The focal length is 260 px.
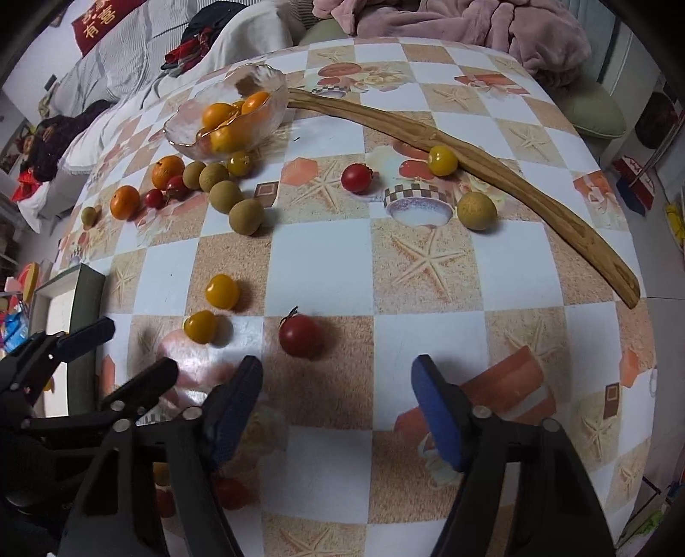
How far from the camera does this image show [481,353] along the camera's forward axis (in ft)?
0.427

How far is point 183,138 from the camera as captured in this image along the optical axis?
0.200 metres

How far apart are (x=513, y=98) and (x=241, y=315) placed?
35.7 centimetres

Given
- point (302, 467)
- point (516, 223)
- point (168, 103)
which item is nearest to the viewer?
point (302, 467)

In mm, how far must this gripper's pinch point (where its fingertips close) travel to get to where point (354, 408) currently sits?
28

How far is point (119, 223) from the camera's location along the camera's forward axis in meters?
0.221

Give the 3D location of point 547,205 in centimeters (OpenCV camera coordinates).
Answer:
(15.5, -6.4, 13.8)

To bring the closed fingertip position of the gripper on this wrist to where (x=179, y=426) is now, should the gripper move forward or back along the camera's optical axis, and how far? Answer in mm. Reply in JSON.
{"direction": "back", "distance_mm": 64}

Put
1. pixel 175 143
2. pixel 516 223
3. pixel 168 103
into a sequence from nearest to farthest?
pixel 516 223 → pixel 175 143 → pixel 168 103

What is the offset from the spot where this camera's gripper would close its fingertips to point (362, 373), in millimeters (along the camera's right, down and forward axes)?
(13, 8, 9)

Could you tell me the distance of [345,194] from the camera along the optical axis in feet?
0.576

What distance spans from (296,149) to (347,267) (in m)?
0.120

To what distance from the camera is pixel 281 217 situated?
0.178 meters

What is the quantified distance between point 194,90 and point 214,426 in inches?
18.58

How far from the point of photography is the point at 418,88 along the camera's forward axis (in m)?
0.208

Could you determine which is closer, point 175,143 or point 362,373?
point 362,373

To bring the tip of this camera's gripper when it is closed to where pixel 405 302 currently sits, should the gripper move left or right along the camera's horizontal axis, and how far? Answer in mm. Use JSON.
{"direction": "right", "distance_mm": 38}

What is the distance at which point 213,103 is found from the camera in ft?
0.703

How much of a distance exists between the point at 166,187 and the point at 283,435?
228 millimetres

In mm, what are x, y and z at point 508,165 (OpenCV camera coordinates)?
(143, -106, 165)

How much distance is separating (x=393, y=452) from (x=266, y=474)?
0.249 feet

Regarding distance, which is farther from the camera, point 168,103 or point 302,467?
point 168,103

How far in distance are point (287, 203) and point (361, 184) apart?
0.056m

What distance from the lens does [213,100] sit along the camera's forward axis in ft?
0.694

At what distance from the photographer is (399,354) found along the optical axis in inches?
5.44

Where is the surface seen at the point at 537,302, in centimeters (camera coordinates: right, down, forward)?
(12.9, 0.6, 13.2)
